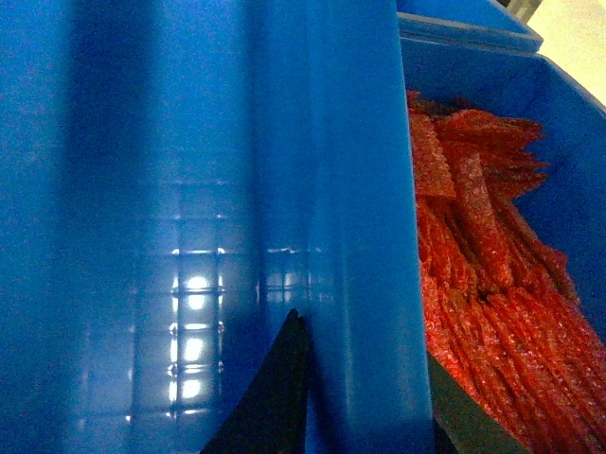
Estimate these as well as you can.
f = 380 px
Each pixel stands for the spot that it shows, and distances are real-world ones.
### What's the spatial distance between pixel (16,383) and pixel (400,389)?
Roughly 7.4 in.

### Estimate the true distance between pixel (472,198) and pixel (496,404).
Roughly 5.9 in.

### Okay, how far behind pixel (424,428) does pixel (472,198) sit?
Roughly 9.2 in.

### Q: distance between pixel (409,254) and pixel (204,252)?
Roughly 6.3 in.

### Between pixel (496,404) and pixel (400,389), what's closest to the camera?
Pixel (400,389).

### Compared with pixel (204,252), is pixel (409,254) closer to the camera? (Y/N)
Y.

### distance camera pixel (16,383)
Roughly 6.7 in.

